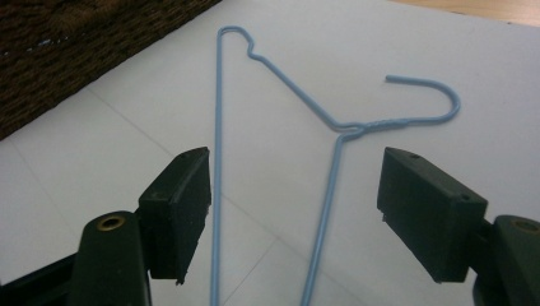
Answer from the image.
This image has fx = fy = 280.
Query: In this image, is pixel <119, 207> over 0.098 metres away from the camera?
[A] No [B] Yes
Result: B
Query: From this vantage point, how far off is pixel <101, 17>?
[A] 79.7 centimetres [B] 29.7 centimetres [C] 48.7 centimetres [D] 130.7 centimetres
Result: B
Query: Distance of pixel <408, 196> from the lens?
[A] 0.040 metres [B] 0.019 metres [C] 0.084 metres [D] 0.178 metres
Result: C
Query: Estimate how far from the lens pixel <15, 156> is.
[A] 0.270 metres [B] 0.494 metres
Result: A
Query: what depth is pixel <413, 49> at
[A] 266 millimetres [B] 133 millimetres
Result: A
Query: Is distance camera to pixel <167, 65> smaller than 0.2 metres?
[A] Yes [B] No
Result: B
